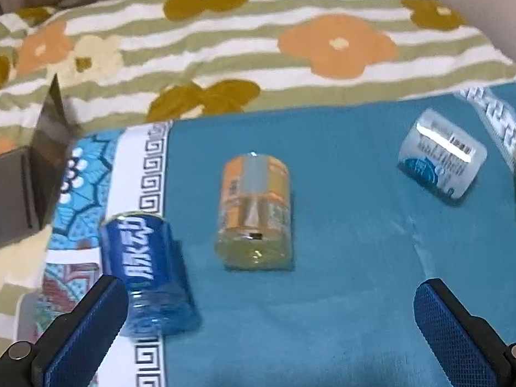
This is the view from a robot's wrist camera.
Answer: to be horizontally centred in the photo, the blue cup at (x=146, y=272) moves right.
The way the blue cup at (x=146, y=272) must go, vertically in the frame, to land at the open laptop at (x=11, y=186) is up.
In image terms, the vertical direction the orange-yellow cup at (x=256, y=211) must move to reach the blue cup at (x=146, y=272) is down.
Pushing the open laptop at (x=11, y=186) to the blue cup at (x=146, y=272) moves it, in depth from the camera, closer
Measured against the orange-yellow cup at (x=256, y=211), the open laptop at (x=11, y=186) falls to the left in the image.
toward the orange-yellow cup at (x=256, y=211), the camera-relative depth direction for the open laptop at (x=11, y=186): closer
